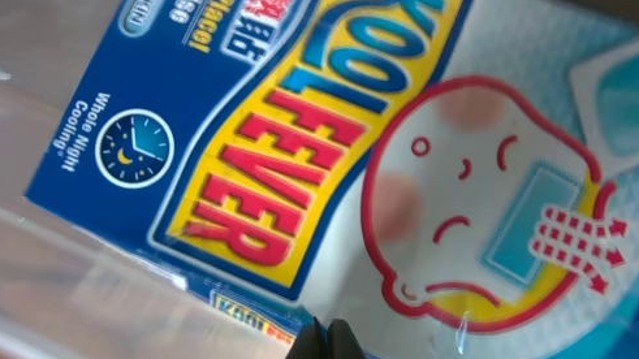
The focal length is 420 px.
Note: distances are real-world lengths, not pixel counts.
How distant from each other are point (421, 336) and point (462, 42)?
81 millimetres

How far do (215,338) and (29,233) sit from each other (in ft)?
0.371

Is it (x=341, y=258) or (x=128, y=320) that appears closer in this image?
(x=341, y=258)

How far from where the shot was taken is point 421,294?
0.108 metres

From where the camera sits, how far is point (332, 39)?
12.2cm

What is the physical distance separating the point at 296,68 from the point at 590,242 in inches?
3.60

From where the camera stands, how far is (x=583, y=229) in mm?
108

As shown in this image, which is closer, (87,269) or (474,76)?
(474,76)

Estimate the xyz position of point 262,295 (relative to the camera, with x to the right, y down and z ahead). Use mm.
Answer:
(-15, 31, 110)

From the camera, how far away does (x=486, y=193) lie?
11.2 centimetres

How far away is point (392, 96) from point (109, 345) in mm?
214

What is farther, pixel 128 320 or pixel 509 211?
pixel 128 320

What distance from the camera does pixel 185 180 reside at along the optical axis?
0.117 m

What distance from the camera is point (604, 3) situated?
5.10 inches

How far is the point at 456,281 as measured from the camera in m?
0.108

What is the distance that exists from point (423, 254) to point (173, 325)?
0.159m

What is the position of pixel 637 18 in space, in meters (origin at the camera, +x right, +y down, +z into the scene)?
(0.096, -0.049, 0.128)

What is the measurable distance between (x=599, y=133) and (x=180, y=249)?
0.384 feet

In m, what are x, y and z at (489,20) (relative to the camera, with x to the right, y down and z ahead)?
(0.048, -0.045, 0.120)

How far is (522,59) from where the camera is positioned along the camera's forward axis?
118mm

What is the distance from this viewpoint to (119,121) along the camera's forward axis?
0.400 feet
